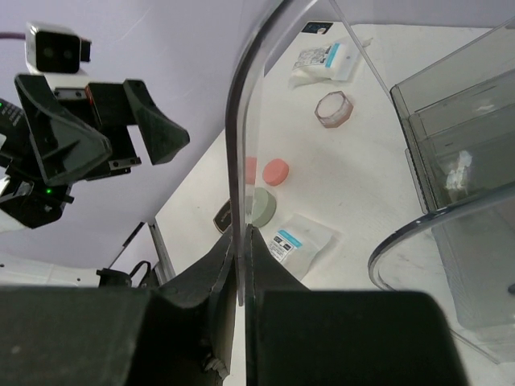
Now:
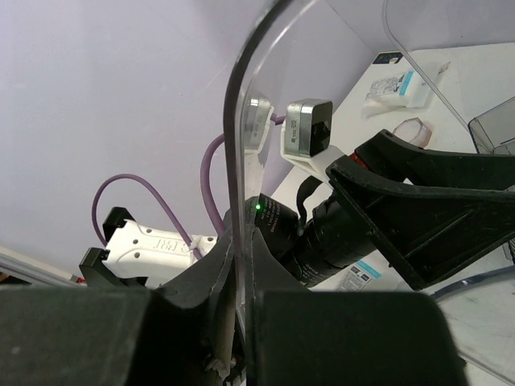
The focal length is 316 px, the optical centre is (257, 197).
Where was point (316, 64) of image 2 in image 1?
[245, 26]
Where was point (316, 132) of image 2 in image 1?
moved
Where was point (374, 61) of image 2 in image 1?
[303, 29]
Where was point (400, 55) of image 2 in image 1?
[329, 25]
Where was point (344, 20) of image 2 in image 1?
out of view
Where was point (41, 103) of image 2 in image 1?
out of view
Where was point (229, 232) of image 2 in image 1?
on the gripper
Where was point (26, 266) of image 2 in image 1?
out of view
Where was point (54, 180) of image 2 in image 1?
out of view
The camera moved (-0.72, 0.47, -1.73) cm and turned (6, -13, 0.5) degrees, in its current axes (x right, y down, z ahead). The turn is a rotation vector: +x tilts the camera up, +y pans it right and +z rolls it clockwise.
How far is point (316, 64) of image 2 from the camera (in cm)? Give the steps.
Same point in image 1: (245, 26)
Lens distortion: small
Corrected for the turn = (245, 26) rotated by (-6, 13, -0.5) degrees = (315, 64)
Parallax in x = 315 - 316 = -1 px, too small to triangulate
Estimated depth ≈ 85.9 cm
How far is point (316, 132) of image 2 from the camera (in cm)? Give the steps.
Same point in image 1: it moved, so can't triangulate
Estimated depth ≈ 25.5 cm
